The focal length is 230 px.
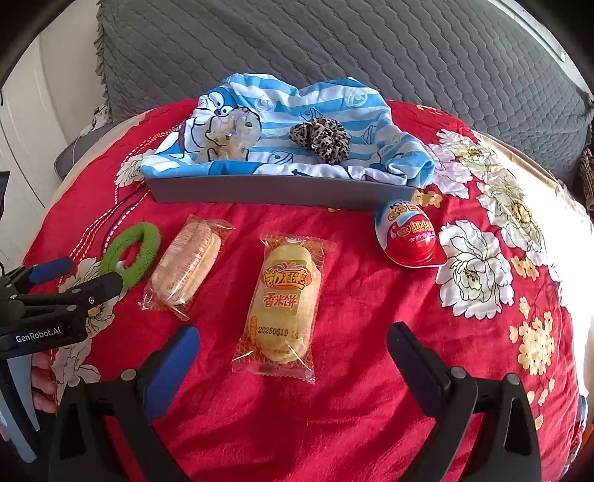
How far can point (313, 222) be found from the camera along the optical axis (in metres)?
0.21

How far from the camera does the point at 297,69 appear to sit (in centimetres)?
43.8

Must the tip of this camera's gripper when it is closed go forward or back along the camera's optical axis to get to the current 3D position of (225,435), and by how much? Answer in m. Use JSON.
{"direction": "back", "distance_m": 0.019}

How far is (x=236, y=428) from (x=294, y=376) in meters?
0.06

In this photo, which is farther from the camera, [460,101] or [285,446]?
[460,101]

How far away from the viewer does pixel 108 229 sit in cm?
21.6

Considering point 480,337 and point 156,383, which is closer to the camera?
point 156,383

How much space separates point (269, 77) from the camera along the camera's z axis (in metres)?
0.29

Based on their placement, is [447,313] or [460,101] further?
[460,101]

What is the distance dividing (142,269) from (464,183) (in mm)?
391

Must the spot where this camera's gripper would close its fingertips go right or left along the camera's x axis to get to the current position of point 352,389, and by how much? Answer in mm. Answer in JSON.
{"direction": "right", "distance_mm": 35}

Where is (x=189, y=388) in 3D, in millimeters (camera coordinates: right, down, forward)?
(-75, 92, 130)

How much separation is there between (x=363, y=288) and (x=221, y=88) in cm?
37.8

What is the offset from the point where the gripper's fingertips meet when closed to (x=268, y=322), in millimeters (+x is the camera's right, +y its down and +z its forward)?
(-17, 3, 8)

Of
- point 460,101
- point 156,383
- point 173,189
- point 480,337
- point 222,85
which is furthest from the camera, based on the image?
point 460,101

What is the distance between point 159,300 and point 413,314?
20.4 cm

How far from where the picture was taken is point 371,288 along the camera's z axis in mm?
169

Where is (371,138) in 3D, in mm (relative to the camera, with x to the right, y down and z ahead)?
(108, -172, 280)

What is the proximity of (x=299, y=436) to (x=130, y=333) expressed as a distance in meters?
0.16

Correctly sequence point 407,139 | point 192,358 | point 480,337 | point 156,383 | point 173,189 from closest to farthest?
point 156,383 → point 192,358 → point 480,337 → point 407,139 → point 173,189

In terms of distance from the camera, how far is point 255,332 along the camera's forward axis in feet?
0.45

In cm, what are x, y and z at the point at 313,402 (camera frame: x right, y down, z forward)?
(1.1, 9.1, 12.3)

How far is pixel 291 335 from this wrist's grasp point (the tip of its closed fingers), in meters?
0.01

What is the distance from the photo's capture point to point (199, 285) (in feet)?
0.57

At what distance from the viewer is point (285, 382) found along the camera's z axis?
0.14 m

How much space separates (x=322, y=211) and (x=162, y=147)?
0.23 m

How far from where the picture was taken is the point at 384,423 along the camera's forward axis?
112 mm
